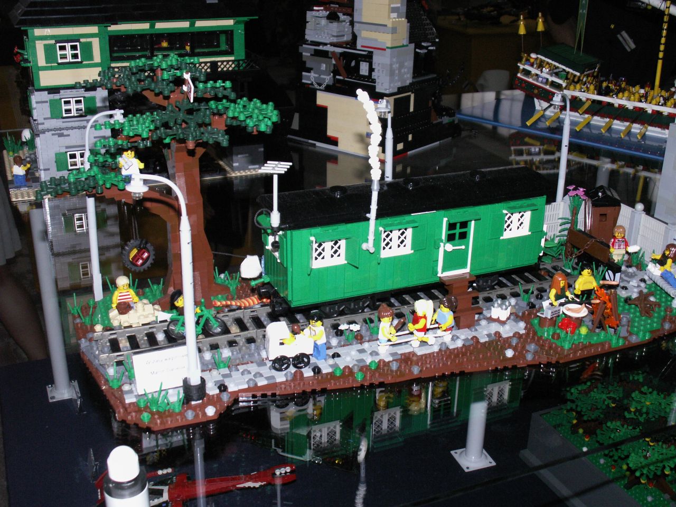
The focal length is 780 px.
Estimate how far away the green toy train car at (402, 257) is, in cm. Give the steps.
Edges: (264, 255), (544, 214)
Real span ≈ 26.8 cm
Span in pixels = √((544 - 264)² + (255 - 214)²) = 283 px
Depth = focal length · real span / span in pixels = 780 · 26.8 / 283 = 73.9 cm
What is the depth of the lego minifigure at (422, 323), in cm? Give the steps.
Edges: (417, 300), (418, 346)
Real span ≈ 4.0 cm
Span in pixels = √((418 - 417)² + (346 - 300)²) = 46 px
Depth = focal length · real span / span in pixels = 780 · 4.0 / 46 = 67.8 cm
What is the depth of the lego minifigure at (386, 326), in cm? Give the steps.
Edges: (383, 303), (388, 343)
Real span ≈ 3.5 cm
Span in pixels = √((388 - 383)² + (343 - 303)²) = 40 px
Depth = focal length · real span / span in pixels = 780 · 3.5 / 40 = 68.2 cm
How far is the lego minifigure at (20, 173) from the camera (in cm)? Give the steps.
Edges: (20, 156), (17, 187)
Real span ≈ 4.3 cm
Span in pixels = √((20 - 17)² + (187 - 156)²) = 31 px
Depth = focal length · real span / span in pixels = 780 · 4.3 / 31 = 108.2 cm
